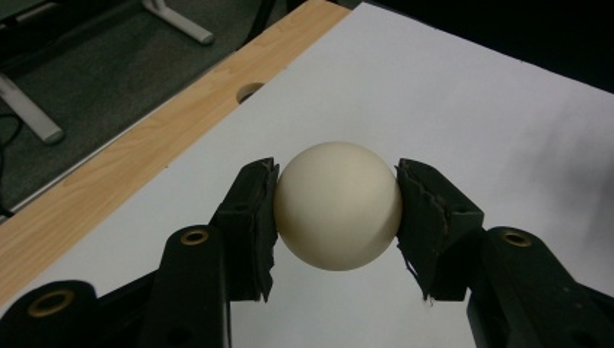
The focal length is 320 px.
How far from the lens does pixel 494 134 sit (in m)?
0.359

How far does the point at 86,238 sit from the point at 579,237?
463 mm

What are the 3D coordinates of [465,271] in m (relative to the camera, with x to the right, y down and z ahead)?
(0.038, 0.023, 0.075)

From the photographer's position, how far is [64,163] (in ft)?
3.619

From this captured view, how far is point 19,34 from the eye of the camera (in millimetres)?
1471

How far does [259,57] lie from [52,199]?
1.032 feet

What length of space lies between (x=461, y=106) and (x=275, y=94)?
0.748 ft

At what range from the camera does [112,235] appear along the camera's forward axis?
29.5 cm

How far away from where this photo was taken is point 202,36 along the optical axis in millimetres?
1403

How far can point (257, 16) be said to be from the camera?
4.482 ft

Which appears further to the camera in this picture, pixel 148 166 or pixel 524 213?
pixel 148 166

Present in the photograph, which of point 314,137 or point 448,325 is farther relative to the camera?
point 314,137

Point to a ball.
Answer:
(336, 205)

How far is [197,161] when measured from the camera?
33.9cm

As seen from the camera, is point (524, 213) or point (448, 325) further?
point (524, 213)

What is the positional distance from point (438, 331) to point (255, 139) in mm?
254

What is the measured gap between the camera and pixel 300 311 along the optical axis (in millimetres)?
259

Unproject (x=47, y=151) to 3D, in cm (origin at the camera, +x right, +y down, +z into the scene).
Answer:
(-94.3, -8.4, 112.9)
